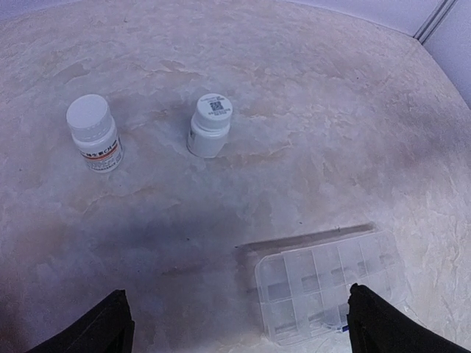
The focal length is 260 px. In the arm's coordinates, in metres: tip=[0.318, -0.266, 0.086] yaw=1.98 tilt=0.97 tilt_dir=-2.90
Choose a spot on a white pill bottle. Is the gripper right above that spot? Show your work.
White pill bottle: at (90, 121)
Spot straight below the gripper: (212, 305)
Gap right in the image ≈ -0.088 m
Gap up in the image ≈ 0.099 m
Image right, in the arm's axes = (cos(yaw), sin(yaw)) = (cos(1.98), sin(1.98)) = (-0.398, 0.917)
Image up, in the arm's axes = (-sin(yaw), cos(yaw)) = (-0.917, -0.398)
Move = gap right × image right + gap up × image up = -0.088 × (-0.398, 0.917) + 0.099 × (-0.917, -0.398) = (-0.056, -0.120) m
New position = tip + move = (0.318, -0.266) + (-0.056, -0.120) = (0.262, -0.386) m
Length of the move = √((-0.056)² + (-0.120)²) = 0.132 m
Lined up (within 0.02 m)? 0.132 ≥ 0.02, so no
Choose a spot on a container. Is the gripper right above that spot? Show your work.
Container: at (210, 126)
Spot straight below the gripper: (212, 305)
Gap right in the image ≈ -0.010 m
Gap up in the image ≈ 0.115 m
Image right, in the arm's axes = (cos(yaw), sin(yaw)) = (cos(1.98), sin(1.98)) = (-0.398, 0.917)
Image up, in the arm's axes = (-sin(yaw), cos(yaw)) = (-0.917, -0.398)
Move = gap right × image right + gap up × image up = -0.010 × (-0.398, 0.917) + 0.115 × (-0.917, -0.398) = (-0.101, -0.055) m
New position = tip + move = (0.318, -0.266) + (-0.101, -0.055) = (0.217, -0.321) m
Length of the move = √((-0.101)² + (-0.055)²) = 0.115 m
Lined up (within 0.02 m)? 0.115 ≥ 0.02, so no
